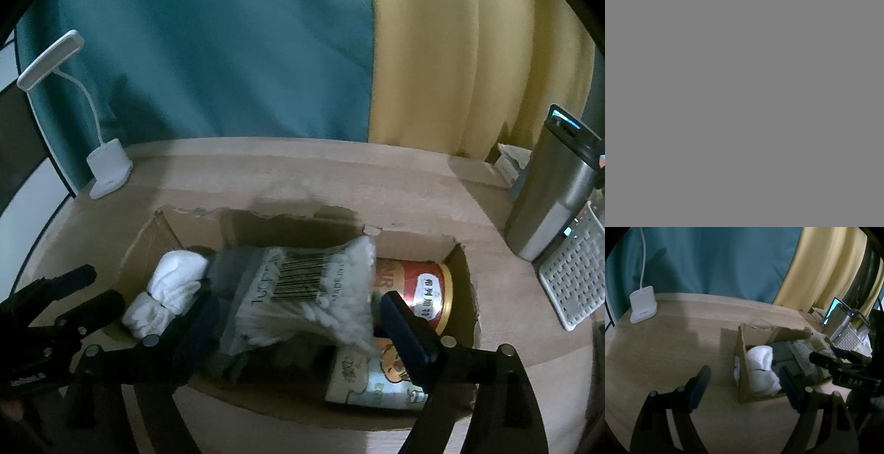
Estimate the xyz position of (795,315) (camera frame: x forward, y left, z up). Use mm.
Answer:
(439, -234, 114)

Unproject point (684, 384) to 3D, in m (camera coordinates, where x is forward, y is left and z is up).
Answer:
(0.151, 0.101, -0.074)

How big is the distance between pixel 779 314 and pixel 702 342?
31.1 centimetres

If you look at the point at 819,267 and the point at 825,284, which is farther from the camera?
the point at 825,284

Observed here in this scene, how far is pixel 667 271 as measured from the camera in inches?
10.13

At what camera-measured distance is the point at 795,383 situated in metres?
0.080

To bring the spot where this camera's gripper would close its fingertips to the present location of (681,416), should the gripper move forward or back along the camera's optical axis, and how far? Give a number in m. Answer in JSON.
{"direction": "back", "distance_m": 0.086}

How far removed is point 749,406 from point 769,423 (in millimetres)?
48

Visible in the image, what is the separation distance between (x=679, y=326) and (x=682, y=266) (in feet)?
0.760

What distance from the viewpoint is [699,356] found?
197mm

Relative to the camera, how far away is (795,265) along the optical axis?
0.301m

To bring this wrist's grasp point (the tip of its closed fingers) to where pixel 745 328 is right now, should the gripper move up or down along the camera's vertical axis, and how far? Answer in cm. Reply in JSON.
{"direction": "up", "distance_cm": 5.6}

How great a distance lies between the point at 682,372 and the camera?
163mm

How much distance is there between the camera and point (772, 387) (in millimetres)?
132

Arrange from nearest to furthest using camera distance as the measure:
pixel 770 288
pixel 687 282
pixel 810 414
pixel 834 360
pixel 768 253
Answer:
1. pixel 810 414
2. pixel 834 360
3. pixel 768 253
4. pixel 687 282
5. pixel 770 288

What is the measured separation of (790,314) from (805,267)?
0.222m

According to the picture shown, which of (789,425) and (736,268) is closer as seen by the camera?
(789,425)

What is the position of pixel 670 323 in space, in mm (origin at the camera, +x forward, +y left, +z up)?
(233, 195, 44)

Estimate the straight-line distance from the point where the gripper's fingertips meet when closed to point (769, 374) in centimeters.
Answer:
4.3

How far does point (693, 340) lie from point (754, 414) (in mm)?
189

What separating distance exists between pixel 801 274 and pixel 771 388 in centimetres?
43.3

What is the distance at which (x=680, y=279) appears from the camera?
30.3 centimetres

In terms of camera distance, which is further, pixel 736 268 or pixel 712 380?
pixel 736 268

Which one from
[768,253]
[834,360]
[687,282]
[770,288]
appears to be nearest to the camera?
[834,360]

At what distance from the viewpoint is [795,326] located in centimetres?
36.4

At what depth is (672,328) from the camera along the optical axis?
225 mm

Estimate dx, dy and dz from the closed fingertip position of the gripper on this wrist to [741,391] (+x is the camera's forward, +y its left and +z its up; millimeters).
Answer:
(17, 4, -41)
